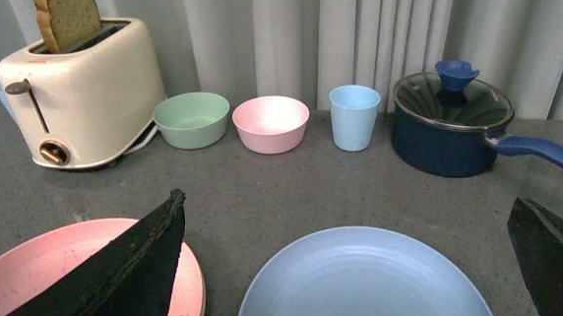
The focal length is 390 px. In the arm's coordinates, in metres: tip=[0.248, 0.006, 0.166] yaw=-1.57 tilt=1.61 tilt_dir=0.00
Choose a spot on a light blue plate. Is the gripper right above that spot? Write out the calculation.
Light blue plate: pixel (366, 298)
Where the gripper would land: below the picture
Error right in the picture ≈ 0.037 m
Error up in the picture ≈ 0.174 m
Picture right, in the arm's axes = (cos(yaw), sin(yaw)) = (cos(-1.57), sin(-1.57)) = (0.001, -1.000)
Picture up, in the arm's axes = (-sin(yaw), cos(yaw)) = (1.000, 0.001)
Move = error right * picture right + error up * picture up = 0.037 * (0.001, -1.000) + 0.174 * (1.000, 0.001) = (0.174, -0.037) m
Target = tip + move = (0.248, 0.006) + (0.174, -0.037) = (0.422, -0.031) m
Length of the move = sqrt(0.174^2 + (-0.037)^2) = 0.178 m
Lined up (within 0.02 m)? 0.178 >= 0.02, so no
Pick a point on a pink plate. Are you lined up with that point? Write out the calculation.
Pink plate: pixel (56, 265)
Where the gripper would land: below the picture
Error right in the picture ≈ -0.273 m
Error up in the picture ≈ 0.199 m
Picture right, in the arm's axes = (cos(yaw), sin(yaw)) = (cos(-1.57), sin(-1.57)) = (0.001, -1.000)
Picture up, in the arm's axes = (-sin(yaw), cos(yaw)) = (1.000, 0.001)
Move = error right * picture right + error up * picture up = -0.273 * (0.001, -1.000) + 0.199 * (1.000, 0.001) = (0.199, 0.273) m
Target = tip + move = (0.248, 0.006) + (0.199, 0.273) = (0.447, 0.279) m
Length of the move = sqrt(0.199^2 + 0.273^2) = 0.338 m
Lined up (within 0.02 m)? 0.338 >= 0.02, so no
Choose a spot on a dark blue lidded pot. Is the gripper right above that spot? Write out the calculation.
Dark blue lidded pot: pixel (453, 122)
Where the gripper would land: below the picture
Error right in the picture ≈ 0.167 m
Error up in the picture ≈ 0.365 m
Picture right, in the arm's axes = (cos(yaw), sin(yaw)) = (cos(-1.57), sin(-1.57)) = (0.001, -1.000)
Picture up, in the arm's axes = (-sin(yaw), cos(yaw)) = (1.000, 0.001)
Move = error right * picture right + error up * picture up = 0.167 * (0.001, -1.000) + 0.365 * (1.000, 0.001) = (0.365, -0.167) m
Target = tip + move = (0.248, 0.006) + (0.365, -0.167) = (0.613, -0.161) m
Length of the move = sqrt(0.365^2 + (-0.167)^2) = 0.401 m
Lined up (within 0.02 m)? 0.401 >= 0.02, so no
